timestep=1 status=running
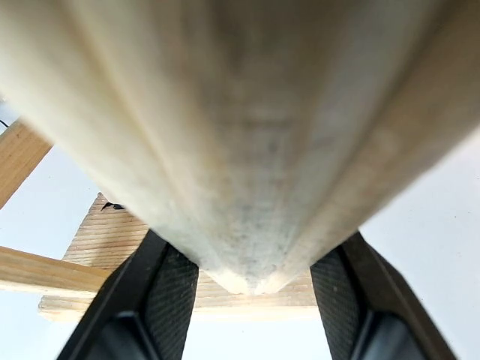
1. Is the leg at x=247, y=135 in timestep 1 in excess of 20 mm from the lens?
Yes
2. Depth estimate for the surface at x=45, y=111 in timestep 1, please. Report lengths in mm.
39
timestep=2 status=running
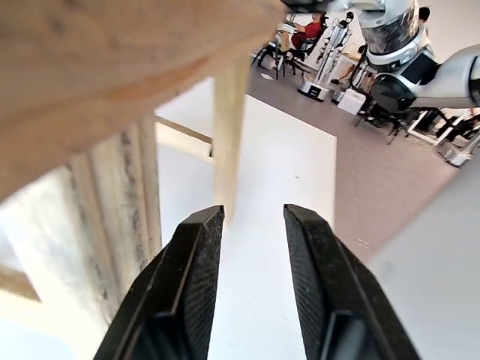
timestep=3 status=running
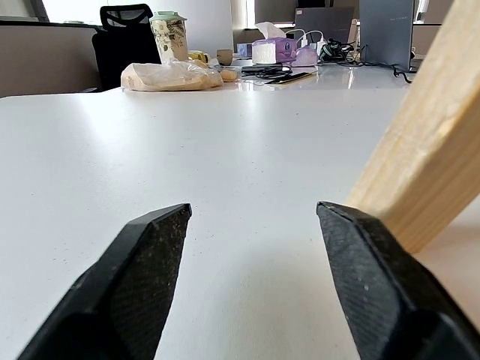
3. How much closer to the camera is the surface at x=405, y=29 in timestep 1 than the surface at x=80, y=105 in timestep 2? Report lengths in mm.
31
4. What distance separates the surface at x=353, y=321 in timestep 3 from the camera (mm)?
69
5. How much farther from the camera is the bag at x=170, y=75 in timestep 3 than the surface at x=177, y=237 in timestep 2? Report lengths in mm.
412
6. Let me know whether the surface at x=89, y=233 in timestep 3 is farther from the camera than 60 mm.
Yes
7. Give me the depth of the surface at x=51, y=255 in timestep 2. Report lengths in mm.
77
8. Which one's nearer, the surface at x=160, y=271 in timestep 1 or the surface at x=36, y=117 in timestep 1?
surface at x=36, y=117 in timestep 1
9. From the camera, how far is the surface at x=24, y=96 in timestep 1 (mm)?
37
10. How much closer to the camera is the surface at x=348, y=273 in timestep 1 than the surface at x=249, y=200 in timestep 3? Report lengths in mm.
100
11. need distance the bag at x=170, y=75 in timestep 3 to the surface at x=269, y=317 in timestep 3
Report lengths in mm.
519
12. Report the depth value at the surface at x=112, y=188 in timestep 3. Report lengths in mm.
183
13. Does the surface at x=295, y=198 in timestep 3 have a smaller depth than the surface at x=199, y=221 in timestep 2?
No
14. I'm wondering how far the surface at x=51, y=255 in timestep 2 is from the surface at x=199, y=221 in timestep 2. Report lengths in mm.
51
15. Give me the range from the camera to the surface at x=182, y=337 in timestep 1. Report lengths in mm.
72
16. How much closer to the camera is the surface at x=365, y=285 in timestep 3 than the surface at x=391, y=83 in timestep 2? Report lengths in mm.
257
